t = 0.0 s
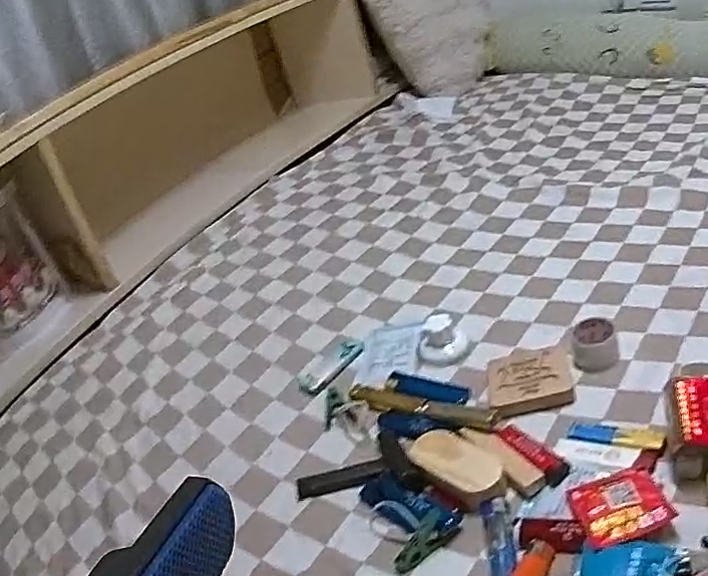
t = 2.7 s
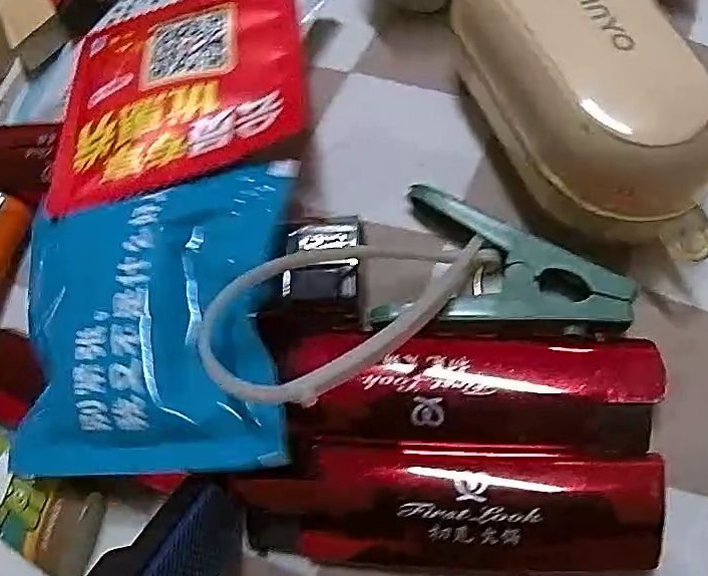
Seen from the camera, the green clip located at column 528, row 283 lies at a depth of 116 mm.
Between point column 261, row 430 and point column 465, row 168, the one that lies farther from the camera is point column 465, row 168.
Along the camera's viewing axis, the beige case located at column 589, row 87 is 100 mm out.
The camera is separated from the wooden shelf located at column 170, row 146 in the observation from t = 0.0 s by 1200 mm.
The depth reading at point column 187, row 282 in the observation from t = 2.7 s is 113 mm.
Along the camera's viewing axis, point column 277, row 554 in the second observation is 115 mm out.
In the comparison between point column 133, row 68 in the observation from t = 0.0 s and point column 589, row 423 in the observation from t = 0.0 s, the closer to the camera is point column 589, row 423 in the observation from t = 0.0 s.
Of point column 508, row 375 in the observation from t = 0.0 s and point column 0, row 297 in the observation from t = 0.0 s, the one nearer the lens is point column 508, row 375 in the observation from t = 0.0 s.
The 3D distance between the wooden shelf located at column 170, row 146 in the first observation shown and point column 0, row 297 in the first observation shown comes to 492 mm.
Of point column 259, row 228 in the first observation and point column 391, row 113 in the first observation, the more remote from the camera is point column 391, row 113 in the first observation.
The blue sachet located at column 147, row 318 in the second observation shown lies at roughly 111 mm from the camera.
